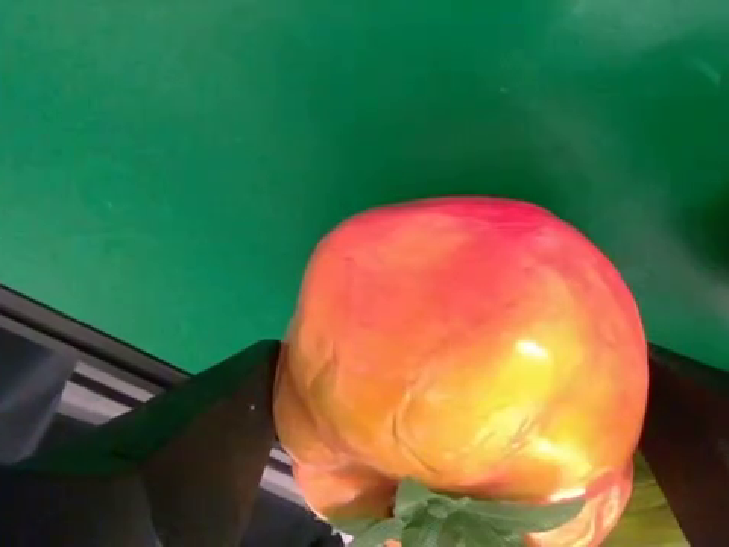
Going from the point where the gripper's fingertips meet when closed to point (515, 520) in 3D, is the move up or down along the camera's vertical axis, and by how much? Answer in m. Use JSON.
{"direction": "down", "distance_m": 0.021}

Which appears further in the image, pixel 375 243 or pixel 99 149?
pixel 99 149

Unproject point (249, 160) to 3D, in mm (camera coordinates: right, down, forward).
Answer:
(-26, -26, 117)

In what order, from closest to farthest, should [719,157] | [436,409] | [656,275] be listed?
[436,409] → [719,157] → [656,275]

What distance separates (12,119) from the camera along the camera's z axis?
4.81 inches

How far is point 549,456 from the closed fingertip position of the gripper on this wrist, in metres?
0.035

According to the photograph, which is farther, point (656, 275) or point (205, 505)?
point (656, 275)

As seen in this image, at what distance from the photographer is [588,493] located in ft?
0.256

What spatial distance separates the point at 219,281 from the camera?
0.143m

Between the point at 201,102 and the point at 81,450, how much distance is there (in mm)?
76

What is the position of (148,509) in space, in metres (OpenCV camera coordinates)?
(-0.026, 0.029, 0.062)

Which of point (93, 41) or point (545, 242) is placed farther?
point (93, 41)

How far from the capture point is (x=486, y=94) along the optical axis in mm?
98

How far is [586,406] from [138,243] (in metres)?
0.119

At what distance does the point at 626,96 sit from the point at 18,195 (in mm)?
149

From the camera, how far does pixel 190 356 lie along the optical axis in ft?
0.541

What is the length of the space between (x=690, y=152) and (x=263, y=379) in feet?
0.322

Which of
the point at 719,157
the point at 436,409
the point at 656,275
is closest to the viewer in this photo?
the point at 436,409

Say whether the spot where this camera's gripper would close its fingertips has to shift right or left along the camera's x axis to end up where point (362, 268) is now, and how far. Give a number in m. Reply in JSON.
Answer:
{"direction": "left", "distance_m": 0.021}

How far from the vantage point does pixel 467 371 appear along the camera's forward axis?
73 millimetres

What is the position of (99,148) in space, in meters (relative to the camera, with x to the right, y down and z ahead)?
(-0.063, -0.030, 0.123)

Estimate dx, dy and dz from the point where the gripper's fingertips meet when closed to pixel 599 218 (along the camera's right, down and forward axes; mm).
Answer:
(34, -32, 2)

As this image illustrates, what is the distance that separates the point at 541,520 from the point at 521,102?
78 millimetres

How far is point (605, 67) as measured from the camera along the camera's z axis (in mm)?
91

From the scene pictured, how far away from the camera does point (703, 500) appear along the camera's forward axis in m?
0.074

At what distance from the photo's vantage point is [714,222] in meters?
0.105
